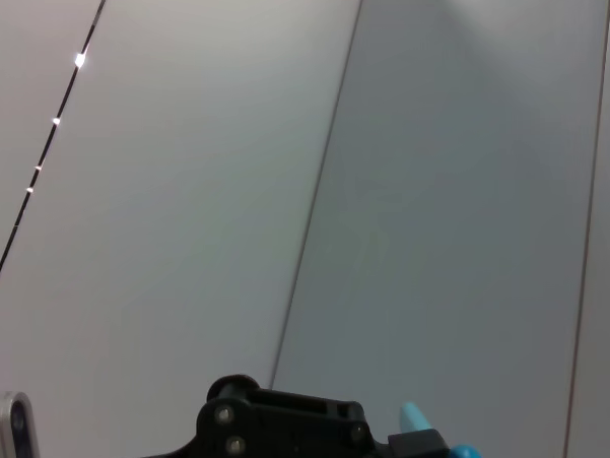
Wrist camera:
From the camera's viewpoint, the closer of the point at <447, 75> and the point at <562, 280> is the point at <562, 280>.
Looking through the camera, the point at <190, 188> is about 76.6 cm away.
Ranking the point at <25, 194> and the point at <574, 414> by depth, the farther comes out as the point at <25, 194>.
The distance between the lens and the point at <75, 113> is 70.2 cm.
